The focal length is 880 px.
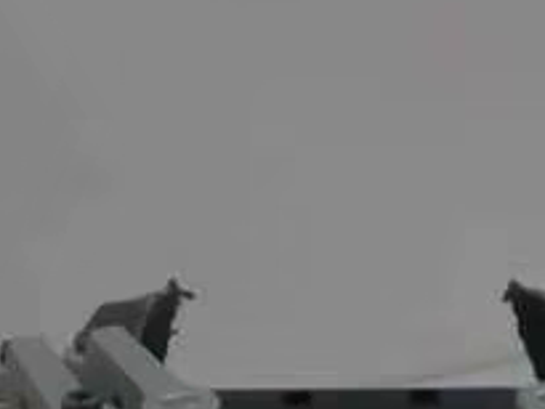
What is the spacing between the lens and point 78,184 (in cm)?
67.0

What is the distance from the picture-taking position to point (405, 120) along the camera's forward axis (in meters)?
0.660

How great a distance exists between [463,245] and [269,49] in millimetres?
215

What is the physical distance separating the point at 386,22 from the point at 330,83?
62 millimetres

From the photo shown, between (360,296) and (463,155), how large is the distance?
0.137 meters

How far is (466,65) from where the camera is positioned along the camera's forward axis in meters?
0.649

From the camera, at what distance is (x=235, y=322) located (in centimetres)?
70.2

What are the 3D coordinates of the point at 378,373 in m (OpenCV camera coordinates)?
(0.085, 0.131, 0.710)

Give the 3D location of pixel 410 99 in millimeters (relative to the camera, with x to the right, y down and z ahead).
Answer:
(105, -80, 656)

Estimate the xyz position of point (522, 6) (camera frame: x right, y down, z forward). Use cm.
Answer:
(18.7, -14.8, 63.8)

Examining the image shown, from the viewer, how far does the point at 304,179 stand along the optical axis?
67.1 centimetres

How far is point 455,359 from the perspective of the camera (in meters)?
0.698

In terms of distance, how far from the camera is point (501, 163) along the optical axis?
2.197ft

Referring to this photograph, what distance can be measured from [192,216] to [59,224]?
101 mm

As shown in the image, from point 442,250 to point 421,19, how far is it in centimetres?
18.1

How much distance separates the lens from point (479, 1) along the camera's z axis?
63.7cm

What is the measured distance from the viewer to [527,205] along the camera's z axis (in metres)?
0.679

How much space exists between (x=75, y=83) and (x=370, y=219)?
0.807 ft
